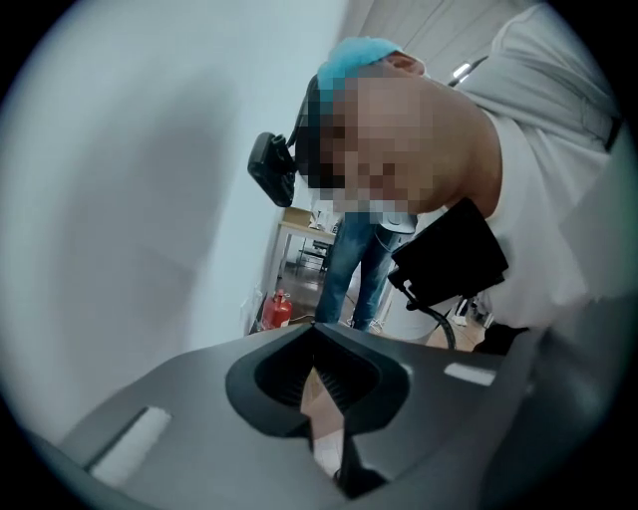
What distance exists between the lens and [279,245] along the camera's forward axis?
3.654 feet

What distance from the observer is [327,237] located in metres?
1.08

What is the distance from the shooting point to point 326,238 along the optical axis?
1.09 metres
